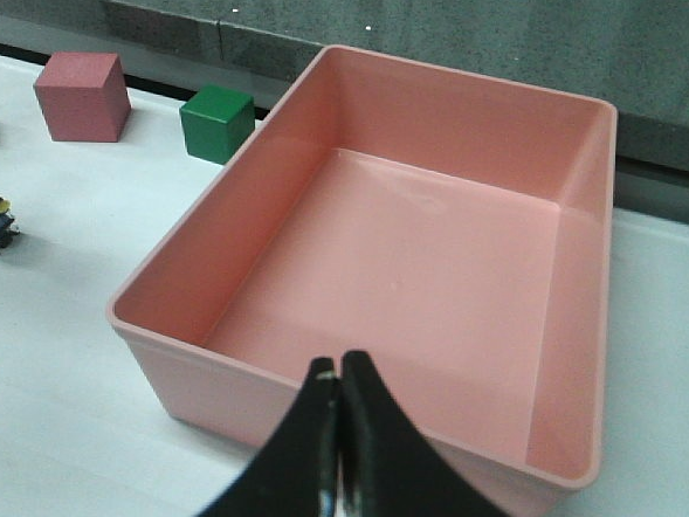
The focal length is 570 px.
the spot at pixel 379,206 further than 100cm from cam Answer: No
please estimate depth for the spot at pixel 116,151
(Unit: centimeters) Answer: About 53.5cm from the camera.
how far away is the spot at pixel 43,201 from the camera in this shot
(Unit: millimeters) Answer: Looks like 483mm.
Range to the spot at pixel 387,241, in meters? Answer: It's roughly 0.470m from the lens.
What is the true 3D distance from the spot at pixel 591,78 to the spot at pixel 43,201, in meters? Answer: 0.471m
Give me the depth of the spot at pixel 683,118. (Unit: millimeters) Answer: Depth: 451mm.
